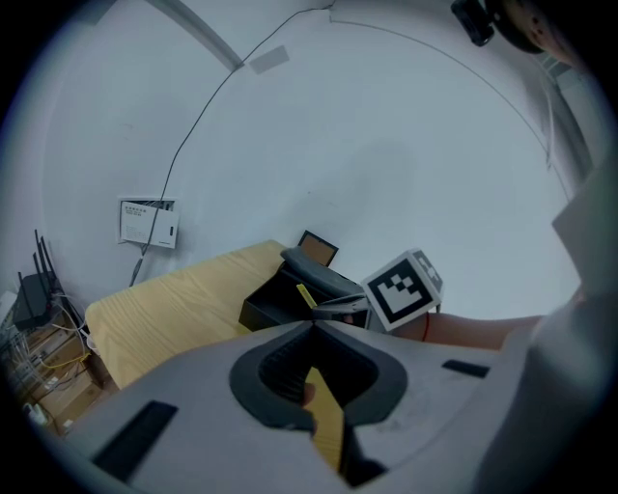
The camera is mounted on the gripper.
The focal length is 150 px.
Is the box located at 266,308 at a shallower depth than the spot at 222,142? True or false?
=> True.
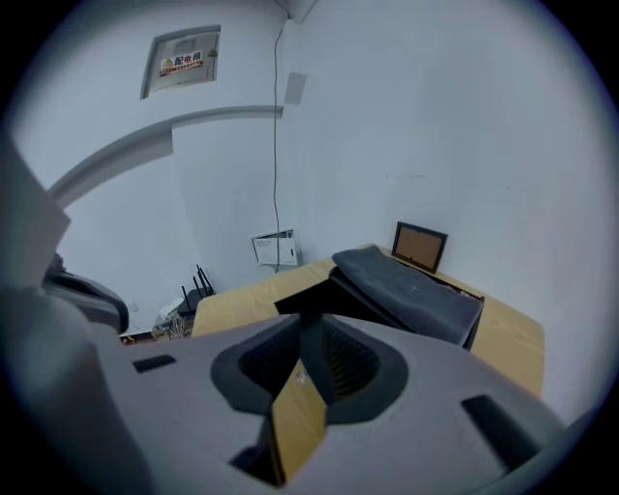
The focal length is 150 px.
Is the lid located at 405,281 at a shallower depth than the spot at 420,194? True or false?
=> True.
